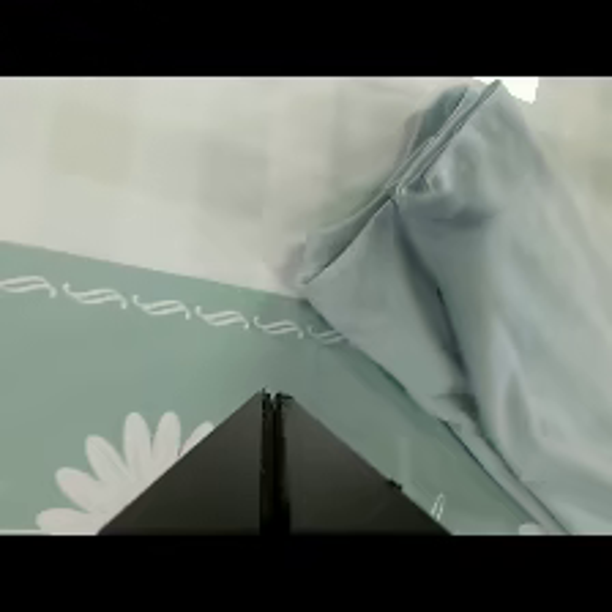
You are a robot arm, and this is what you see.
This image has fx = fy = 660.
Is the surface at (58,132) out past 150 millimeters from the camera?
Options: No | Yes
Yes
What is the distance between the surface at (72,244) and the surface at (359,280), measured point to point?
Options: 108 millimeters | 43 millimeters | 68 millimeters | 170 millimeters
170 millimeters
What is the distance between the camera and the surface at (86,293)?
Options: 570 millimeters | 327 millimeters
327 millimeters
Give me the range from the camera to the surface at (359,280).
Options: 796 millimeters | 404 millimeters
404 millimeters
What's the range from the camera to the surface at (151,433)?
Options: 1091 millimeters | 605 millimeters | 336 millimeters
336 millimeters
